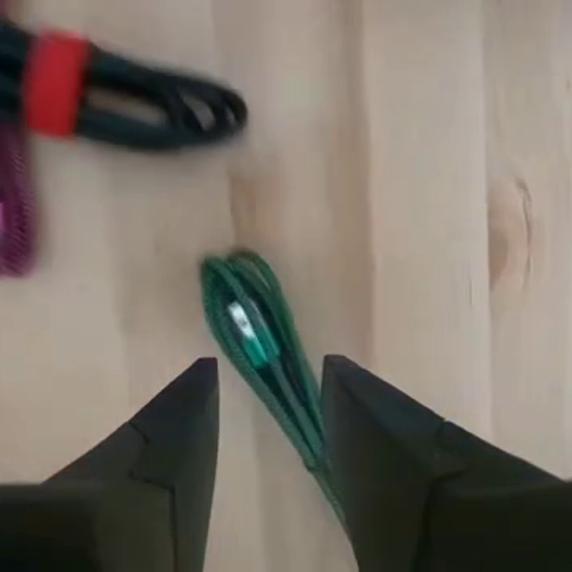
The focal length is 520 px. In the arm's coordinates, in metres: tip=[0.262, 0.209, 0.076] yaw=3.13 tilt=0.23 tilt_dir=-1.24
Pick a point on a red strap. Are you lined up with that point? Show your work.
Red strap: at (59, 54)
Going straight down, the gripper lands at: (273, 312)
Offset right in the image ≈ -0.065 m
Offset up in the image ≈ 0.081 m
Image right, in the arm's axes = (cos(yaw), sin(yaw)) = (cos(3.13), sin(3.13)) = (-1.000, 0.012)
Image up, in the arm's axes = (-sin(yaw), cos(yaw)) = (-0.012, -1.000)
Move = offset right × image right + offset up × image up = -0.065 × (-1.000, 0.012) + 0.081 × (-0.012, -1.000) = (0.064, -0.082) m
New position = tip + move = (0.262, 0.209) + (0.064, -0.082) = (0.326, 0.127) m
Distance to move = √(0.064² + (-0.082)²) = 0.104 m
Lined up (within 0.02 m)? 0.104 ≥ 0.02, so no
